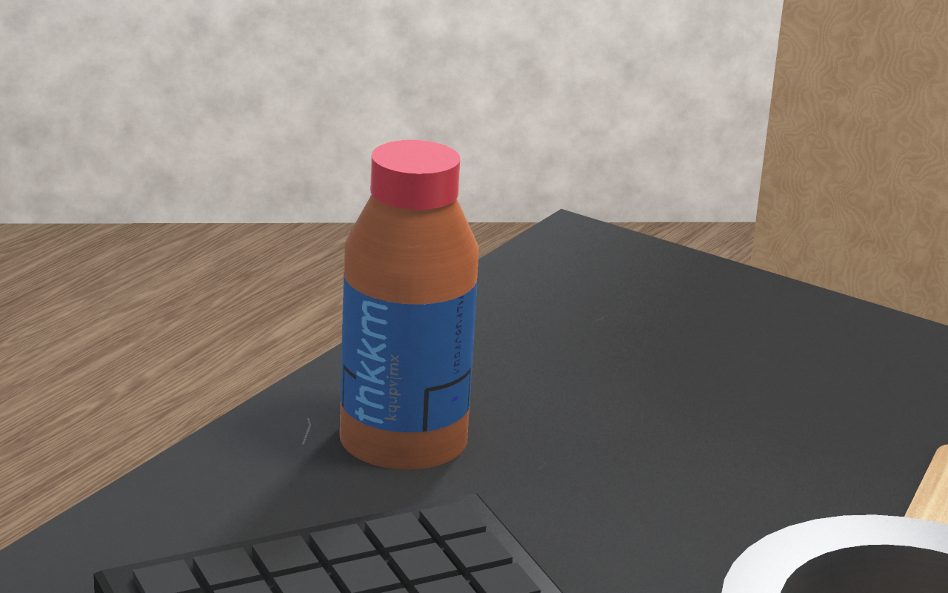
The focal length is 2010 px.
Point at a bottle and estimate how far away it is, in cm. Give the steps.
Position in the image: (409, 312)
Opposite edges: (404, 469), (415, 140)
Size in the image = √((415 - 404)² + (469 - 140)²) = 329 px
Real size ≈ 11.5 cm
Distance = focal length × real size / size in the image = 2010 × 11.5 / 329 = 70.3 cm
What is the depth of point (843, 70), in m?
1.10
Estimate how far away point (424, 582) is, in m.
0.61
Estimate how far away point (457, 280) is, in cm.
67.9
